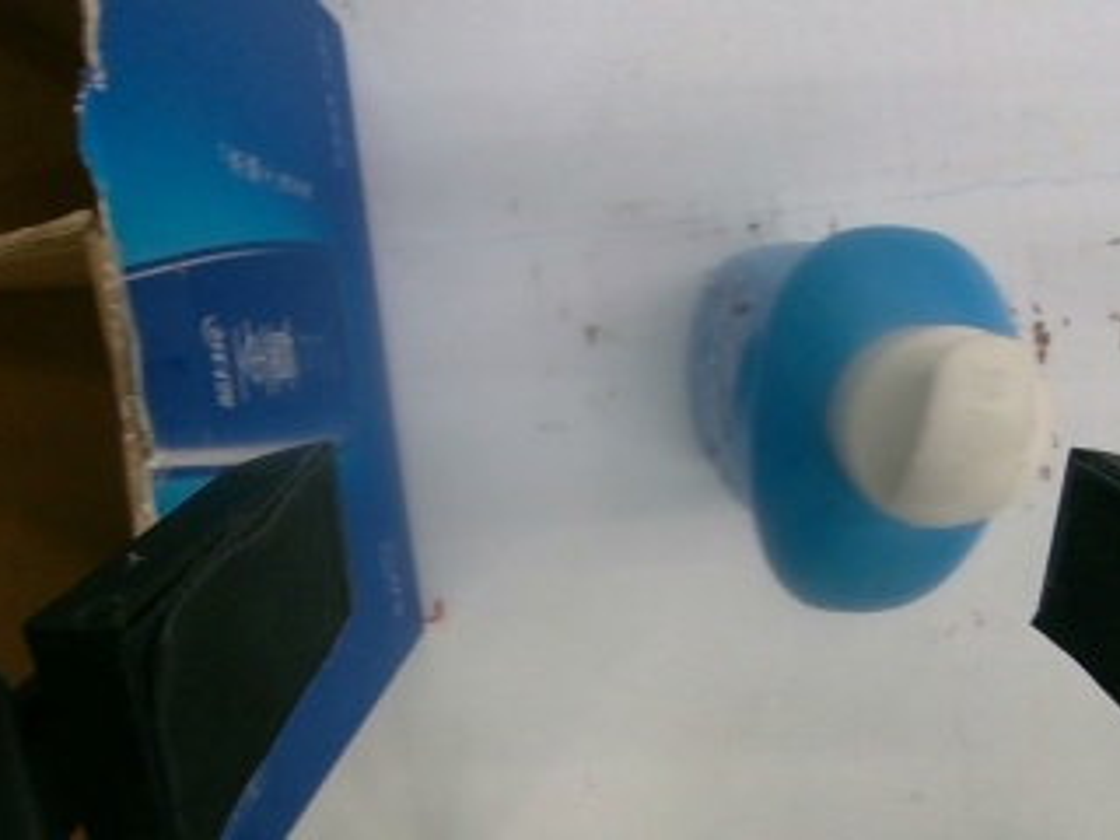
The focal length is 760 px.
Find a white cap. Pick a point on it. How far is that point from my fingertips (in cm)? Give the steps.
Where the fingertips would meet: at (685, 464), depth ≈ 11.2 cm
White cap: at (939, 418), depth ≈ 11.1 cm
Forward = object depth - fingertip depth = 11.1 - 11.2 = -0.1 cm
Right of the fingertips ≈ 3.7 cm
Down from the fingertips ≈ -0.7 cm
Straight-line distance = sqrt(forward^2 + right^2 + down^2) = sqrt((-0.1)^2 + 3.7^2 + (-0.7)^2) = 3.8 cm
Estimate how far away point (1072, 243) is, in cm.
29.8
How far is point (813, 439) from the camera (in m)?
0.14
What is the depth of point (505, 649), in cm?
32.6
